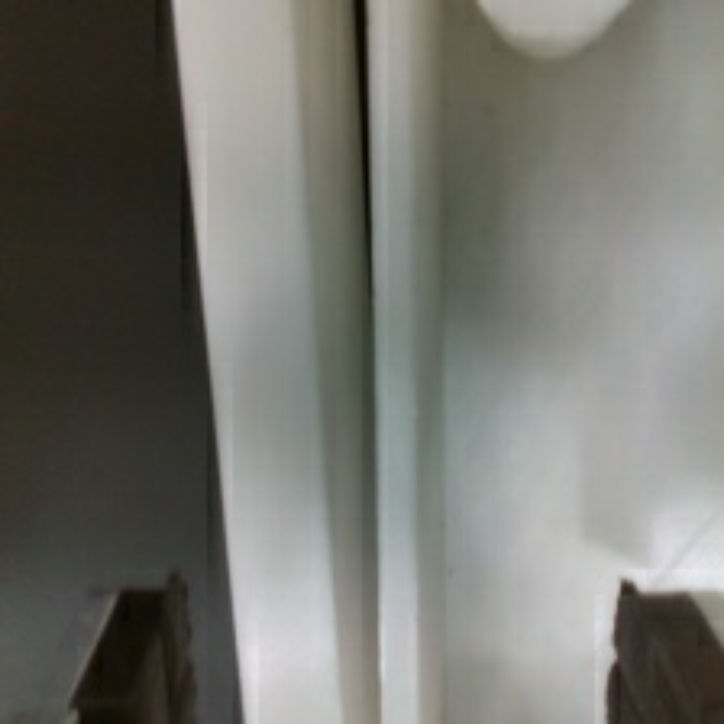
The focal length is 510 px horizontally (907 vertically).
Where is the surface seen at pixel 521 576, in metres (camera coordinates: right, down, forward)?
(0.033, 0.027, 0.110)

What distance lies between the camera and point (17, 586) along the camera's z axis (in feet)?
0.522

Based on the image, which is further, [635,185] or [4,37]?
[4,37]

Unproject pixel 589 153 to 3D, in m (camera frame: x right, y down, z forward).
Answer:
(0.041, -0.021, 0.094)

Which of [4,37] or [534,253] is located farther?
[4,37]

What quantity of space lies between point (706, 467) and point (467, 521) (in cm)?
4.6

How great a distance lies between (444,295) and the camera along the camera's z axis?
0.106 m

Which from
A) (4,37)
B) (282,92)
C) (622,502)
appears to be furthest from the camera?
(4,37)

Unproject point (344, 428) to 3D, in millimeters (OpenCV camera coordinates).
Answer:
(-4, 7, 91)

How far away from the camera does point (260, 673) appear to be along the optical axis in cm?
9.8

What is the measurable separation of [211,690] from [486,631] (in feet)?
0.249

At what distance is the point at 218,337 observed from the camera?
3.54 inches

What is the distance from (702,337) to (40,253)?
156 mm

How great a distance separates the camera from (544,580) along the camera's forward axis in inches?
4.28

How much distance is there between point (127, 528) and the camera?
0.142 metres

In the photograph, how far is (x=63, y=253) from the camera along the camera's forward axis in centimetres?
13.5

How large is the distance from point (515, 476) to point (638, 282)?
0.032 metres

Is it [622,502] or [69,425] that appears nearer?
[622,502]

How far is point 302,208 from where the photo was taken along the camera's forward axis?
83 millimetres

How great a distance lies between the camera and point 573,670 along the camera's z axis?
0.110 m

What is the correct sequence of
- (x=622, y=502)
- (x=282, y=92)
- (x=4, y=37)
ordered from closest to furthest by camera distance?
(x=282, y=92)
(x=622, y=502)
(x=4, y=37)

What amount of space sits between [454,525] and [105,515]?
0.098 meters

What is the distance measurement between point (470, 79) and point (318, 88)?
0.106 feet
